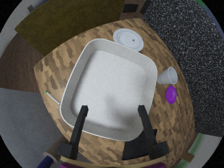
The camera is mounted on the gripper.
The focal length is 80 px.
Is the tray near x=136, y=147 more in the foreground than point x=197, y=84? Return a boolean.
True
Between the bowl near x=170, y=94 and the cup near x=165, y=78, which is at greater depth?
The bowl.
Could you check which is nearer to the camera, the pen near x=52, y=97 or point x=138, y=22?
The pen near x=52, y=97.
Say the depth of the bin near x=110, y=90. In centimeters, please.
26.9 cm.
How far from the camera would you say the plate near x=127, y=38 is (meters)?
0.318 m.
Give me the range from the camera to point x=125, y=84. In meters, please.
0.280 m.
